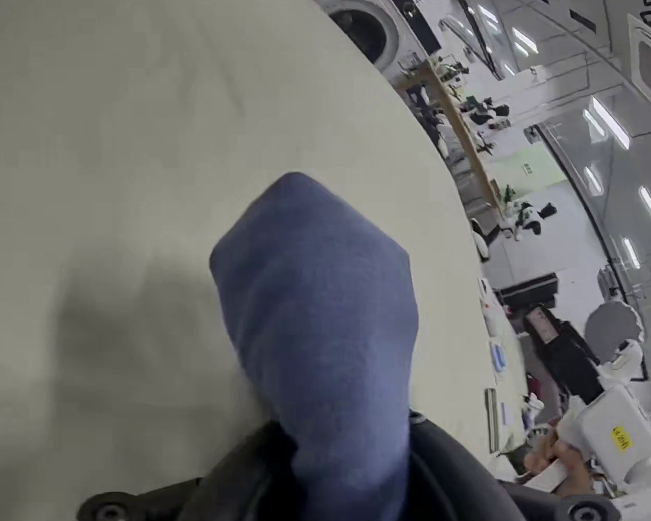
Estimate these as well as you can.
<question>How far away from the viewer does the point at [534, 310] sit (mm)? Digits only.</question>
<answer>277</answer>
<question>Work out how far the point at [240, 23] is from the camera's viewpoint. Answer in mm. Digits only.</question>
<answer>277</answer>
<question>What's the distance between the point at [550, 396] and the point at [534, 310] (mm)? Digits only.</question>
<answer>3605</answer>
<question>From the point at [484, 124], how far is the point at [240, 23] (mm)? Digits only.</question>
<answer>4604</answer>
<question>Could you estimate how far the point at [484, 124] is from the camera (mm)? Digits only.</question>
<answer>3738</answer>
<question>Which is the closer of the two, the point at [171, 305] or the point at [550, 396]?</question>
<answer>point at [171, 305]</answer>
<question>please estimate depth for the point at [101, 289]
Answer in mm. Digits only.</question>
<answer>117</answer>
